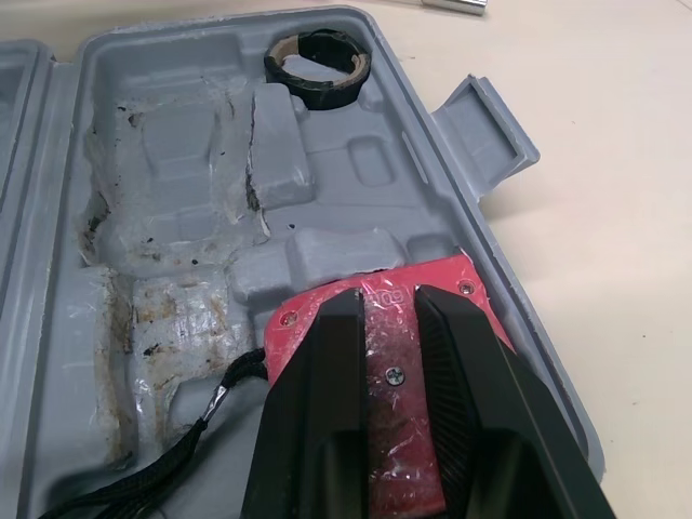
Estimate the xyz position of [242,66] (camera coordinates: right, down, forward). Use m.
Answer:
(-0.047, -0.088, 0.191)

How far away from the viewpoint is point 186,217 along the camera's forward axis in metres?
0.15

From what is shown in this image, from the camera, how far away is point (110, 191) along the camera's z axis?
147 mm

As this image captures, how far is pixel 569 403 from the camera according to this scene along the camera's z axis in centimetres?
9.8

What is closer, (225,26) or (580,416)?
(580,416)

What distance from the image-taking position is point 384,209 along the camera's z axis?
150mm

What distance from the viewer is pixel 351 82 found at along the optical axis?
0.17 metres

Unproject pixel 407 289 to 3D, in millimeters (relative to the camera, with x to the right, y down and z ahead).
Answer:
(15, 7, 108)

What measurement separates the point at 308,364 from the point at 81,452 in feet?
0.20

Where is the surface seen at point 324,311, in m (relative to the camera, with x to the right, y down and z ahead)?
(-0.004, 0.010, 0.086)

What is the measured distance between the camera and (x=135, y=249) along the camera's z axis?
0.14 m

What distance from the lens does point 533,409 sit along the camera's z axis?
63 mm

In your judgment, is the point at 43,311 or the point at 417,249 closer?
the point at 43,311

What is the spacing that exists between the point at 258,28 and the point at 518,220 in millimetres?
135

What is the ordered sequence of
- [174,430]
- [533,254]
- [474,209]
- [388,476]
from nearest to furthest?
[388,476], [174,430], [474,209], [533,254]

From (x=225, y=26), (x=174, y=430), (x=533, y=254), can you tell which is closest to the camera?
(x=174, y=430)

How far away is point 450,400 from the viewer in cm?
7.0

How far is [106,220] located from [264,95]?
0.07 m

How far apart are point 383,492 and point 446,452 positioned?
15 mm

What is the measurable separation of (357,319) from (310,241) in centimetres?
4.9

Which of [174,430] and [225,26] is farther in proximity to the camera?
[225,26]

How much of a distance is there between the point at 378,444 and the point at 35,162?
0.453ft

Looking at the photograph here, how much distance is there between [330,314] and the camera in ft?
0.28
